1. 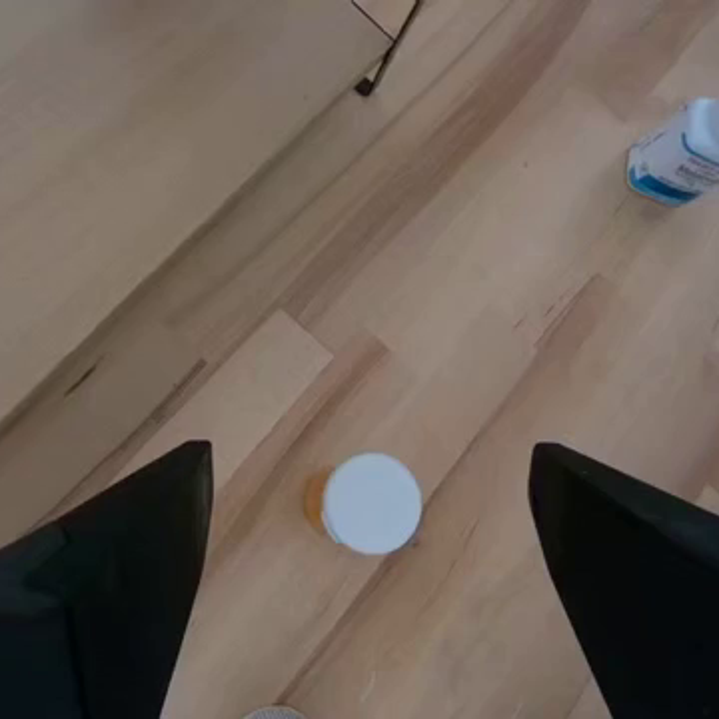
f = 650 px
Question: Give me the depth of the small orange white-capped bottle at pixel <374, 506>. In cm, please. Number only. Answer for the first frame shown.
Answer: 29.0

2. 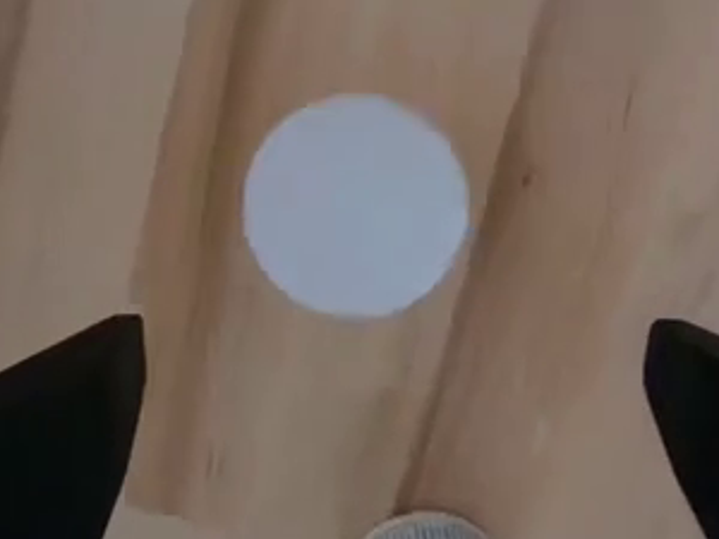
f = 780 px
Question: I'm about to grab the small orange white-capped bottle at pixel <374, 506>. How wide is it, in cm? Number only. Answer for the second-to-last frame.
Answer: 5.0

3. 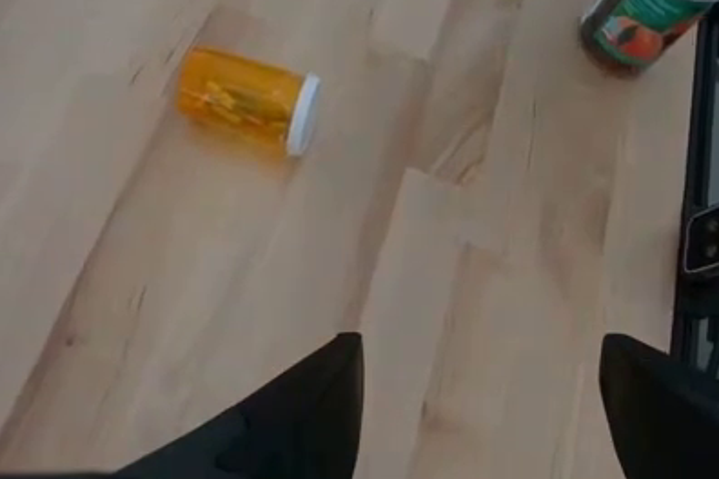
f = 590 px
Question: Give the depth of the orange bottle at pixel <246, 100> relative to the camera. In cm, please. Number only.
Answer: 30.2

